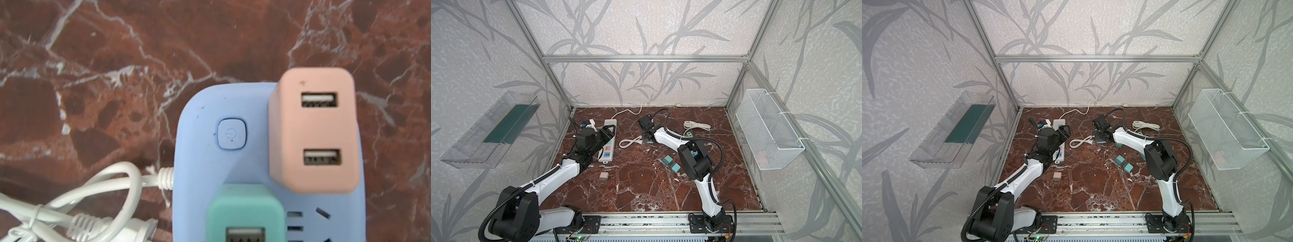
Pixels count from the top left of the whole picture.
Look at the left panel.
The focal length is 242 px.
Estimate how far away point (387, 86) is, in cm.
16.2
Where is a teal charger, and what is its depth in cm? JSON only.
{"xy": [246, 235], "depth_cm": 7.6}
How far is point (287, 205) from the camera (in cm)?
10.9
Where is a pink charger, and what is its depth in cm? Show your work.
Pixel: (316, 131)
Edges: (314, 67), (314, 193)
Size in pixels = 193 - 67 = 126 px
Actual size ~ 3.9 cm
Depth = focal length * actual size / size in pixels = 242 * 3.9 / 126 = 7.5 cm
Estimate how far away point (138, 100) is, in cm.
16.0
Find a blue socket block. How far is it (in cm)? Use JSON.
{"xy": [201, 169], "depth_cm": 11.9}
